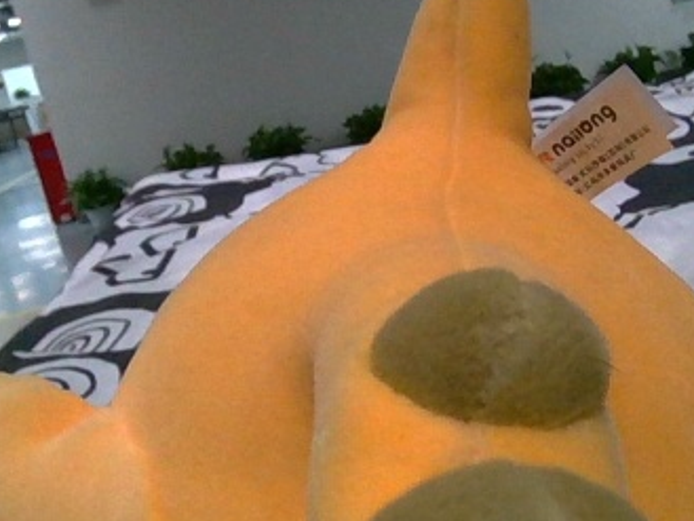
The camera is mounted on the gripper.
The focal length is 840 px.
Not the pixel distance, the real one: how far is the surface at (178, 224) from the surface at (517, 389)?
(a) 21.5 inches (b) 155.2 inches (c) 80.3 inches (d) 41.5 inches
(d)
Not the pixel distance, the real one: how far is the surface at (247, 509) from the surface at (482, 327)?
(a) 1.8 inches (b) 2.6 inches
(b)
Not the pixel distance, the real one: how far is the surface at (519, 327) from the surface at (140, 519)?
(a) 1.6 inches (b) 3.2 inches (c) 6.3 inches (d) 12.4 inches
(b)
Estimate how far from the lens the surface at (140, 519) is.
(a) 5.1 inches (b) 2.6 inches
(a)
